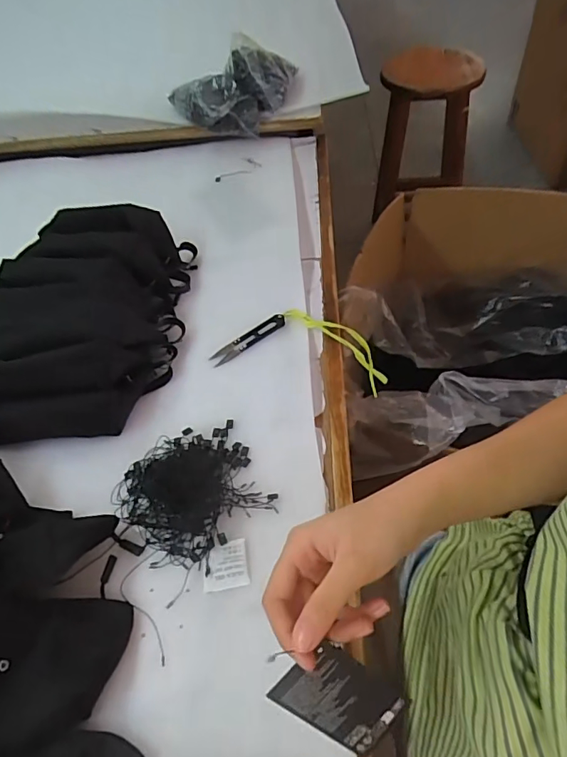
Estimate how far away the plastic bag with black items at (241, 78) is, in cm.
84.6
